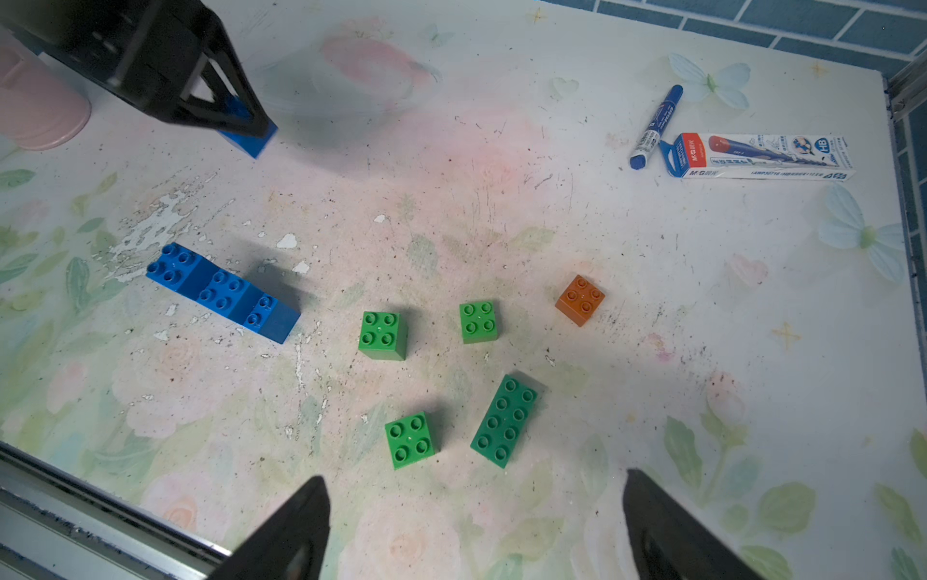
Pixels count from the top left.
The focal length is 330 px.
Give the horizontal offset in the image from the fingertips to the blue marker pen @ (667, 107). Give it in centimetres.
Estimate: 22.6 cm to the right.
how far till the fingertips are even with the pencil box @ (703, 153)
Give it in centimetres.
It's 32.3 cm.
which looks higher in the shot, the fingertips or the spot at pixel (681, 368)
In the shot, the spot at pixel (681, 368) appears higher than the fingertips.
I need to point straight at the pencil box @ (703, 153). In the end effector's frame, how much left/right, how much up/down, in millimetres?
It's 253 mm to the right and 61 mm up in the gripper's frame.
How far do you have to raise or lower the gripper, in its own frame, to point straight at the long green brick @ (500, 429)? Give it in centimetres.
Move 11.9 cm down.
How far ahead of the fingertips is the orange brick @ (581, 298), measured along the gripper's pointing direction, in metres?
0.207 m or so.
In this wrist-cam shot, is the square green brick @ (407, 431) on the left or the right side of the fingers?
Left, no doubt.
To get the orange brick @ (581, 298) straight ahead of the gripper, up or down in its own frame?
Move down.
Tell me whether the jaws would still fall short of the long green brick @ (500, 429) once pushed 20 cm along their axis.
Nope
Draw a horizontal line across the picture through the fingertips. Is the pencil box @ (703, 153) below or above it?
The pencil box @ (703, 153) appears above the fingertips in the picture.
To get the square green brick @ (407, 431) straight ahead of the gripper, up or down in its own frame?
You'd move down.
